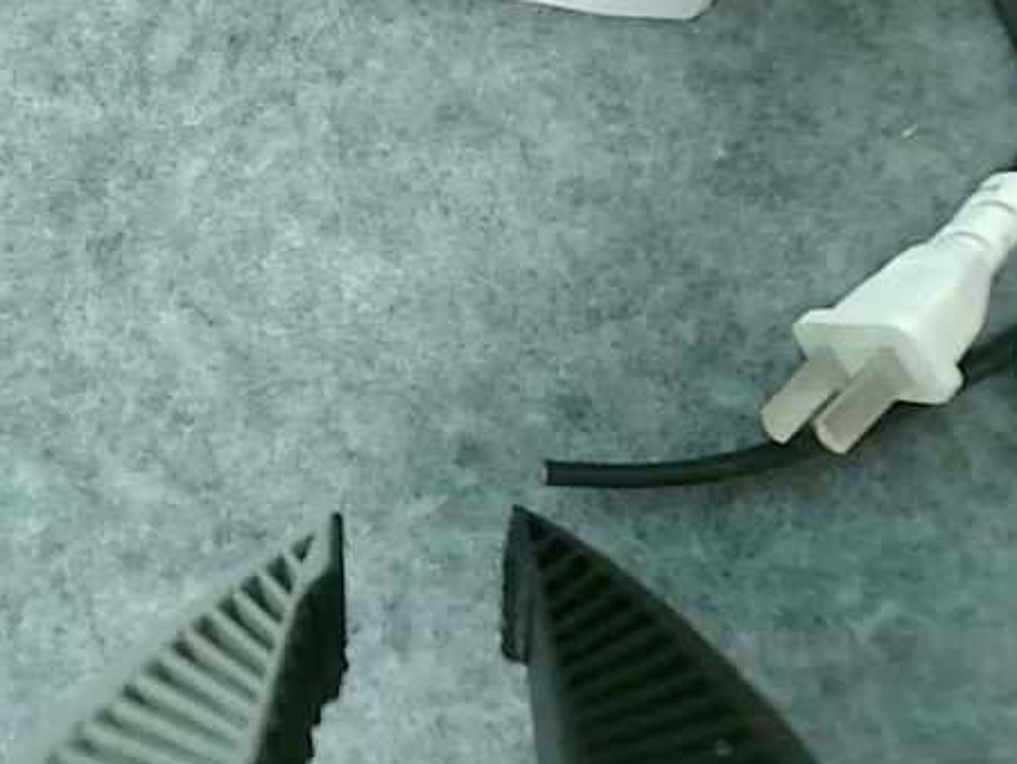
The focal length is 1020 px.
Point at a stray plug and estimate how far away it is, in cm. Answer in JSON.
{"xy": [884, 322], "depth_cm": 12.6}
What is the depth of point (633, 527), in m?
0.141
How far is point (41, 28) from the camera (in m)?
0.150
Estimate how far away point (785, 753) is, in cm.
7.9
